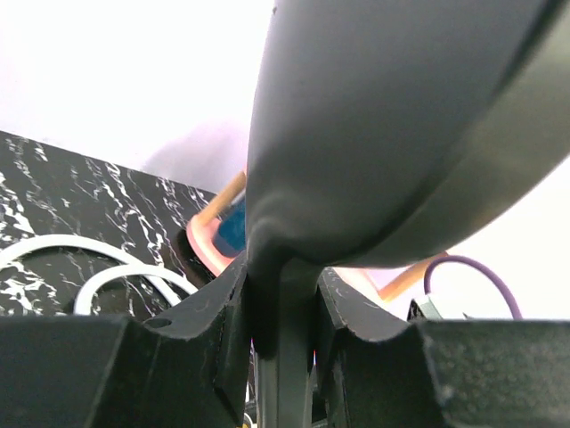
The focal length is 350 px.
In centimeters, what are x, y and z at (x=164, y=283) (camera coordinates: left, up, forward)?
(18.5, -10.0, 52.6)

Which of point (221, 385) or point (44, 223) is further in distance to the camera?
point (44, 223)

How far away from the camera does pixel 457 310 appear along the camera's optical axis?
22.2 cm

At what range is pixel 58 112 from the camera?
53.1 centimetres

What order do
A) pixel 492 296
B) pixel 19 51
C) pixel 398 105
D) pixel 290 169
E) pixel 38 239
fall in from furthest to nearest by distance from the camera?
pixel 492 296 > pixel 19 51 > pixel 38 239 > pixel 290 169 > pixel 398 105

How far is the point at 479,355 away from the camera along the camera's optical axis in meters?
0.03

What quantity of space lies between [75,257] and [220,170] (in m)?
0.50

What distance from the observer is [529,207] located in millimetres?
706

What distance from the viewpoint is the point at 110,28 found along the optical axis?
0.48 metres

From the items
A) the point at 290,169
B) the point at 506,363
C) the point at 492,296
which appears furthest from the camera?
the point at 492,296

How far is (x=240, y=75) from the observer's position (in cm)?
68.7

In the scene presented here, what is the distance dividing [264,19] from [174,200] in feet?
1.31

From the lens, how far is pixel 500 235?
0.73m

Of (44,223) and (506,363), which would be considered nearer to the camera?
(506,363)

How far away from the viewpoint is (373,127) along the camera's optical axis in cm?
6.2

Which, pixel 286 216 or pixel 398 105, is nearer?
pixel 398 105

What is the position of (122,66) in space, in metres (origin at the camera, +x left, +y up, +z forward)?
(0.254, 0.234, 0.533)

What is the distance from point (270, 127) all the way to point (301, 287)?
0.138ft

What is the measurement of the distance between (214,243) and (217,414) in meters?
0.62

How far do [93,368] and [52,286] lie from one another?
436 millimetres

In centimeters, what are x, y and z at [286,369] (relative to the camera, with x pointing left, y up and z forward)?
(0.0, -4.5, 10.3)

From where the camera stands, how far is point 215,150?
0.82 meters

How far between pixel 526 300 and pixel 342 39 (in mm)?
834
